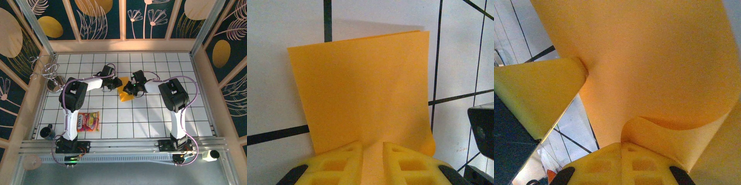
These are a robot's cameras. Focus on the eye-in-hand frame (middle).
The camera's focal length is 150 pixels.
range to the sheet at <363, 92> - 9.0 centimetres
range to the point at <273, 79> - 6.3 centimetres
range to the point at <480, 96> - 21.3 centimetres
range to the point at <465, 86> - 17.9 centimetres
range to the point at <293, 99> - 6.8 centimetres
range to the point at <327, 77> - 7.5 centimetres
